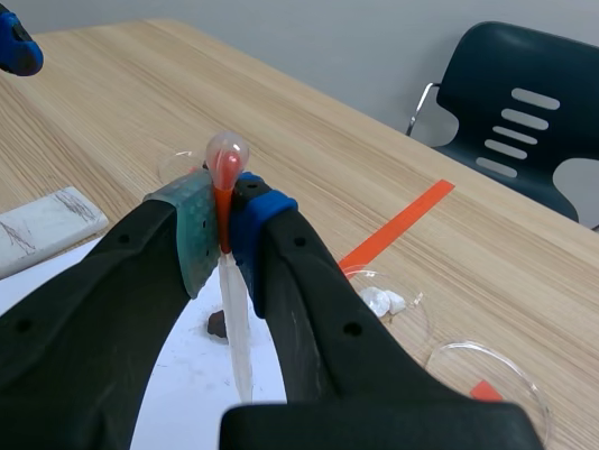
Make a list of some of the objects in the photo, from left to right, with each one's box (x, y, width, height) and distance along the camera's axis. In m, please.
- clear petri dish: [157, 150, 47, 35], 0.502 m
- dark stone: [206, 310, 21, 29], 0.334 m
- clear petri dish: [343, 267, 90, 95], 0.373 m
- white chunk: [359, 287, 31, 31], 0.376 m
- white chunk: [385, 291, 21, 24], 0.380 m
- clear petri dish: [425, 341, 128, 106], 0.350 m

